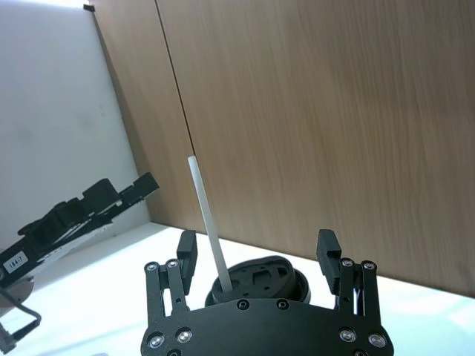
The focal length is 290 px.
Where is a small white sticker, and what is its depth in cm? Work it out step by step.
Pixel: (18, 259)
Edges: (5, 269), (25, 255)
Span in pixels = √((25 - 5)² + (269 - 255)²) = 24 px
Actual span ≈ 2.3 cm
Distance = focal length · actual span / span in pixels = 290 · 2.3 / 24 = 27.8 cm
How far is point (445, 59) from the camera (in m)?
0.258
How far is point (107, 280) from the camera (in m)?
0.546
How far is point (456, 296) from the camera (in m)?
0.306
